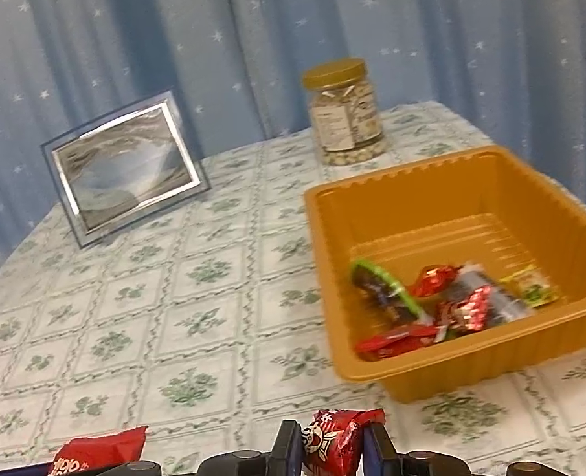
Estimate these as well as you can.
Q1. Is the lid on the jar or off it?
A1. The lid is on the jar.

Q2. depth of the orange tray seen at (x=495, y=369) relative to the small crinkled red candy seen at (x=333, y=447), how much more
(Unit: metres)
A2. 0.165

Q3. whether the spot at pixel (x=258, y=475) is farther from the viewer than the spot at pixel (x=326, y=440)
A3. no

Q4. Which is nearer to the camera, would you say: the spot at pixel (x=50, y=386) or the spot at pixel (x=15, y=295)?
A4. spot at pixel (x=50, y=386)

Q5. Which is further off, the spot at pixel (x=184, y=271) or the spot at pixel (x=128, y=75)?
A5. spot at pixel (x=128, y=75)

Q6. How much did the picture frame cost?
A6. The photo can't tell us that.

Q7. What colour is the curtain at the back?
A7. The curtain is blue.

